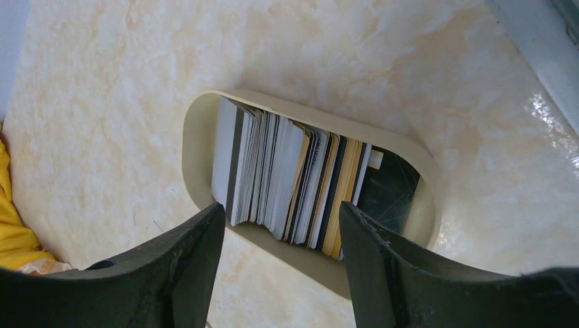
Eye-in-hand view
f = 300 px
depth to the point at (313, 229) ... 20 centimetres
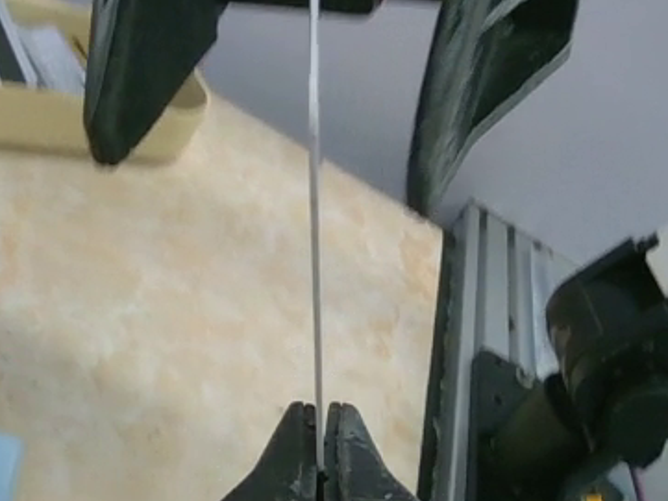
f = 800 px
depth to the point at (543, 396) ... 44 centimetres
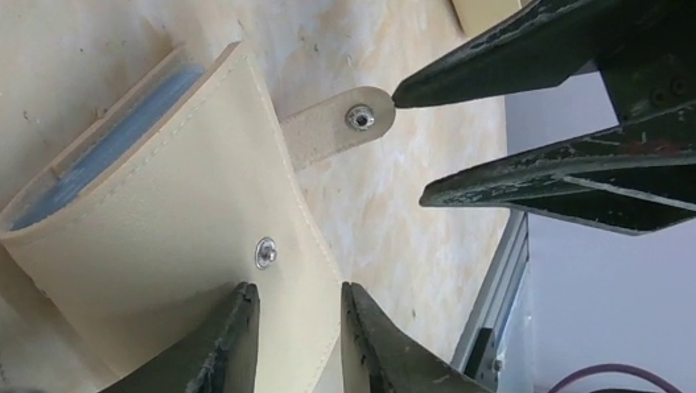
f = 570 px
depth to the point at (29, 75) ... 12 centimetres
